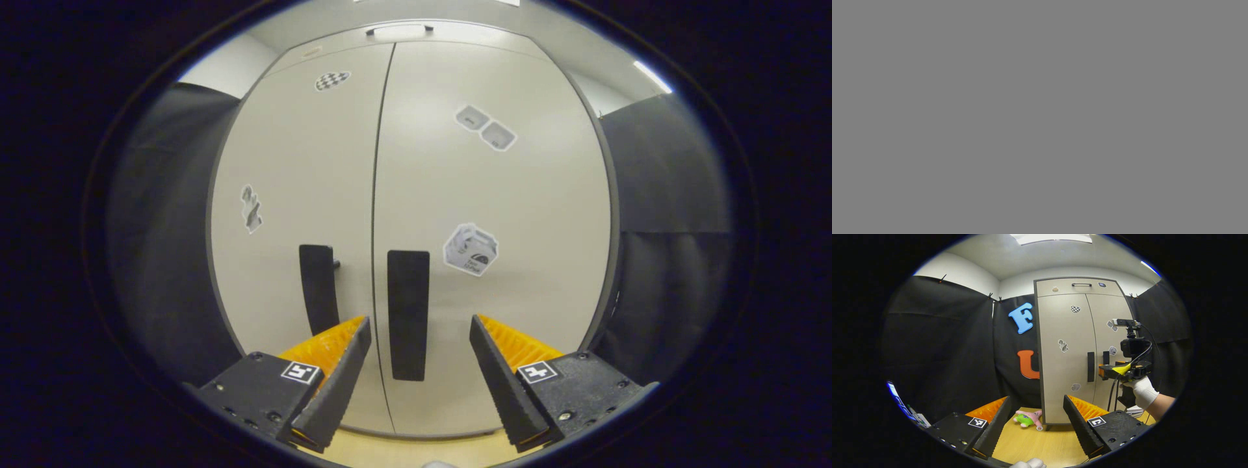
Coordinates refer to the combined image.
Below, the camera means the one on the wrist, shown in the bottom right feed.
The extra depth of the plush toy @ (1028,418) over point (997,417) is 52.2cm.
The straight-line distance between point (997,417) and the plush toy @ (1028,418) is 69.9cm.
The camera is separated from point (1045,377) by 47.0cm.
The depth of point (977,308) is 75.5cm.
